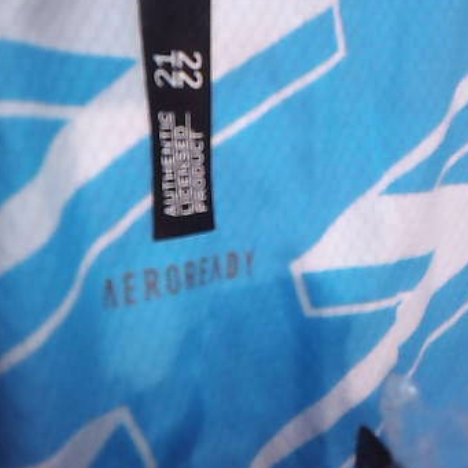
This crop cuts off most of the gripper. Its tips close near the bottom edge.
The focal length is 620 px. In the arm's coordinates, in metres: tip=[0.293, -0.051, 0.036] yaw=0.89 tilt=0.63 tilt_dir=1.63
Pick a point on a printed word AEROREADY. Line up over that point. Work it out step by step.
Printed word AEROREADY: at (180, 280)
Spot straight below the gripper: (129, 417)
Gap right in the image ≈ 0.010 m
Gap up in the image ≈ 0.022 m
Image right, in the arm's axes = (cos(yaw), sin(yaw)) = (cos(0.89), sin(0.89)) = (0.629, 0.777)
Image up, in the arm's axes = (-sin(yaw), cos(yaw)) = (-0.777, 0.629)
Move = gap right × image right + gap up × image up = 0.010 × (0.629, 0.777) + 0.022 × (-0.777, 0.629) = (-0.011, 0.022) m
Target = tip + move = (0.293, -0.051) + (-0.011, 0.022) = (0.282, -0.029) m
Length of the move = √((-0.011)² + 0.022²) = 0.025 m
Lined up before the move (within 0.02 m)? 0.025 ≥ 0.02, so no
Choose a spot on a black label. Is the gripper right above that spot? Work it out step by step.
Black label: at (174, 80)
Spot straight below the gripper: (129, 417)
Gap right in the image ≈ 0.007 m
Gap up in the image ≈ 0.058 m
Image right, in the arm's axes = (cos(yaw), sin(yaw)) = (cos(0.89), sin(0.89)) = (0.629, 0.777)
Image up, in the arm's axes = (-sin(yaw), cos(yaw)) = (-0.777, 0.629)
Move = gap right × image right + gap up × image up = 0.007 × (0.629, 0.777) + 0.058 × (-0.777, 0.629) = (-0.041, 0.042) m
Target = tip + move = (0.293, -0.051) + (-0.041, 0.042) = (0.252, -0.009) m
Length of the move = √((-0.041)² + 0.042²) = 0.059 m
Lined up (within 0.02 m)? 0.059 ≥ 0.02, so no
